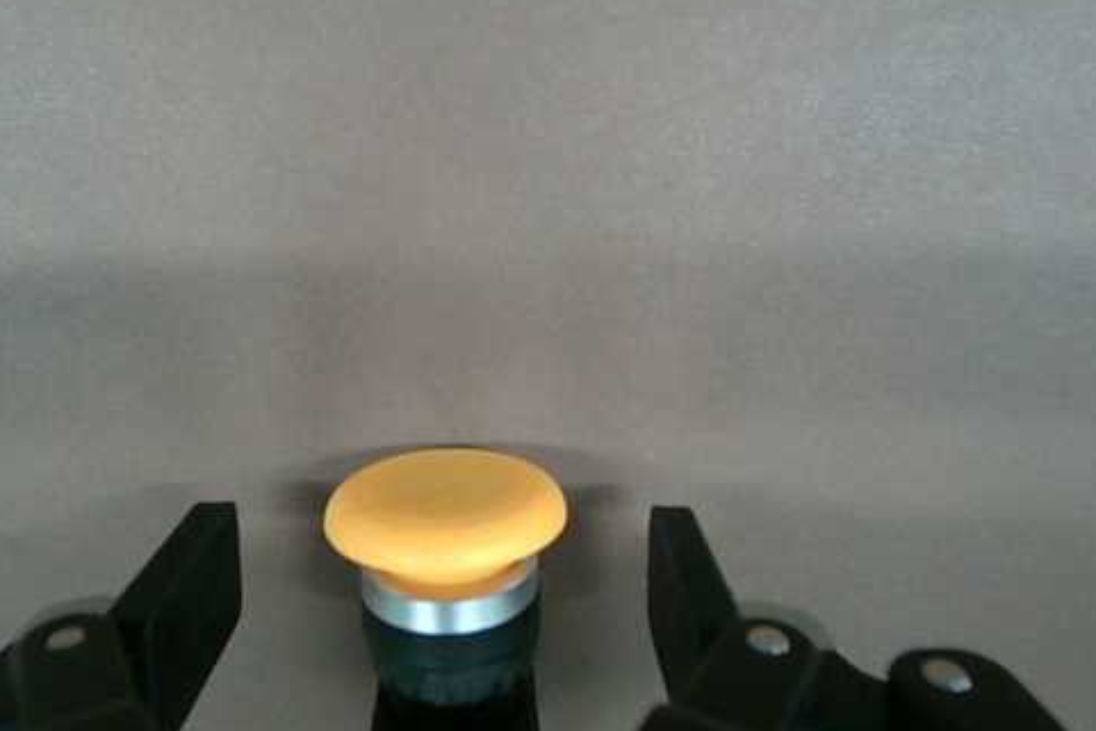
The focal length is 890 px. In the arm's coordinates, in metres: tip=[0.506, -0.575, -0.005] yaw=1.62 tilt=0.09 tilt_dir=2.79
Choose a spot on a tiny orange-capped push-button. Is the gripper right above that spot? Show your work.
Tiny orange-capped push-button: pixel (440, 522)
Where the gripper would land: (441, 571)
Error right in the picture ≈ 0.001 m
Error up in the picture ≈ 0.019 m
Picture right, in the arm's axes = (cos(yaw), sin(yaw)) = (cos(1.62), sin(1.62)) = (-0.049, 0.999)
Picture up, in the arm's axes = (-sin(yaw), cos(yaw)) = (-0.999, -0.049)
Move = error right × picture right + error up × picture up = 0.001 × (-0.049, 0.999) + 0.019 × (-0.999, -0.049) = (-0.019, 0.000) m
Goal = tip + move = (0.506, -0.575) + (-0.019, 0.000) = (0.487, -0.575) m
Distance to move = √((-0.019)² + 0.000²) = 0.019 m
Lined up (within 0.02 m)? 0.019 < 0.02, so yes
